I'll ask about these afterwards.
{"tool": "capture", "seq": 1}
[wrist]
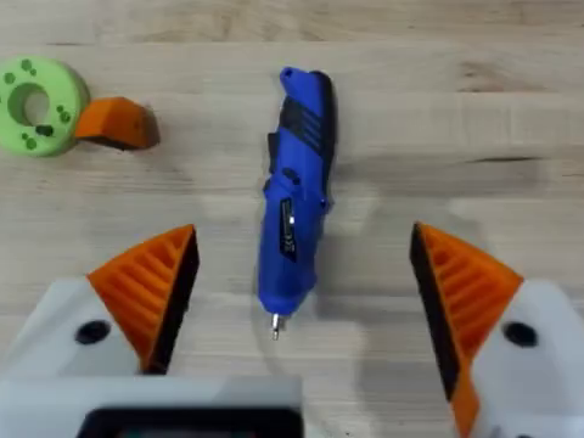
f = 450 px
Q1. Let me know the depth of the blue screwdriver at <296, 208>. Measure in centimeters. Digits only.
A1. 35.4

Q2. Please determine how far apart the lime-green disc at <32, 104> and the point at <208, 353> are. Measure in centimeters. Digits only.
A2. 27.8

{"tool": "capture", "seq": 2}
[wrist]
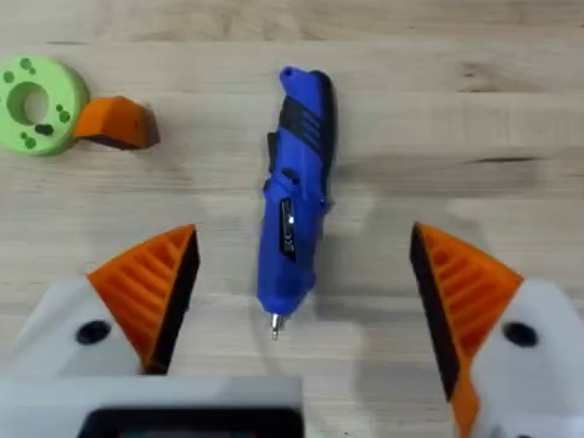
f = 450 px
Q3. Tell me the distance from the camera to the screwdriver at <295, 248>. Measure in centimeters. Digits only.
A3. 35.3

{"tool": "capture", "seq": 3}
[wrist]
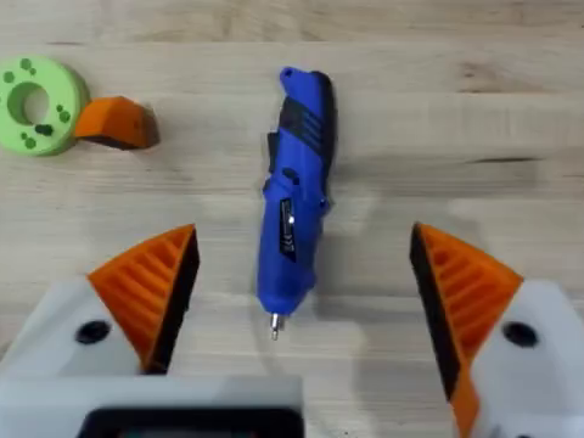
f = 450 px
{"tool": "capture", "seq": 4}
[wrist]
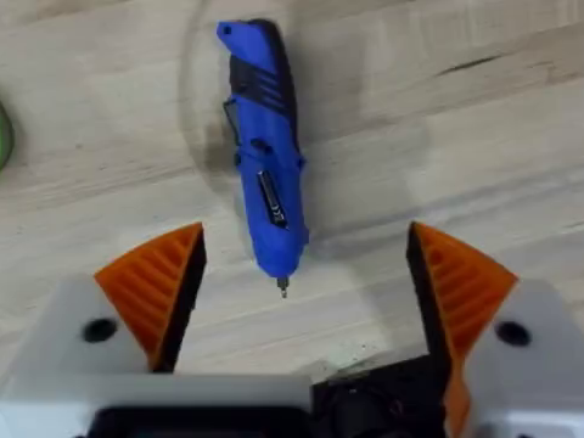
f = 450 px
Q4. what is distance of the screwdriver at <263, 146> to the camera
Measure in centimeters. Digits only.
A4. 33.2

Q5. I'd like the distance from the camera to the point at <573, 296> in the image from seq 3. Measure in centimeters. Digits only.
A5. 38.4

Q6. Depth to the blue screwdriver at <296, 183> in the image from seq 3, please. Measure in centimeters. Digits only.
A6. 35.6

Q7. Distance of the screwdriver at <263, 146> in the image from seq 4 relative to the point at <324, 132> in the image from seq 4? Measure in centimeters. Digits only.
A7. 6.6

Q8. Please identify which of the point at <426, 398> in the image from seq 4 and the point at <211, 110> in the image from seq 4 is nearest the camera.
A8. point at <211, 110> in the image from seq 4

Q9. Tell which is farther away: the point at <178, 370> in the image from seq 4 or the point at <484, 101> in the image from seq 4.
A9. point at <178, 370> in the image from seq 4

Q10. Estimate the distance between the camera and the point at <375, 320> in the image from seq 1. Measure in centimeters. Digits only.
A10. 39.6

